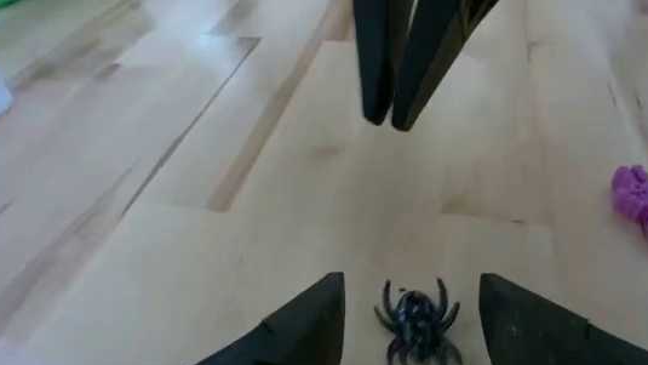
State the up/down offset of the spider located at (413, 321) from the gripper's pointing line in the end effector's frame.
-> 18 millimeters down.
